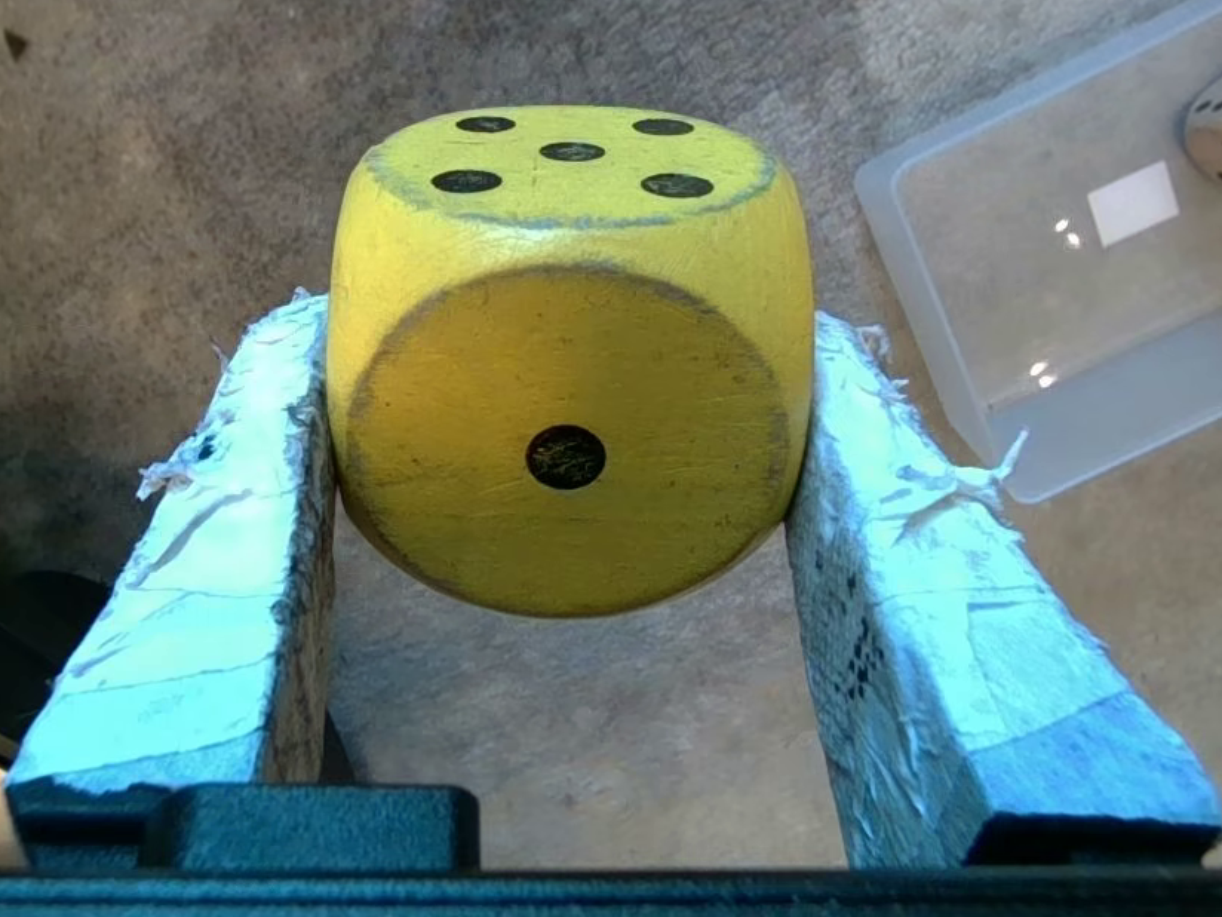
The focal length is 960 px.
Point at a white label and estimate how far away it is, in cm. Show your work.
Position in the image: (1132, 202)
Opposite edges: (1094, 220), (1171, 187)
Span in the image = √((1171 - 1094)² + (220 - 187)²) = 84 px
Real span ≈ 4.2 cm
Distance = focal length · real span / span in the image = 960 · 4.2 / 84 = 48.0 cm
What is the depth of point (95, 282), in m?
0.503
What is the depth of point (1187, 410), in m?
0.448
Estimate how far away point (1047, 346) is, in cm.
50.7
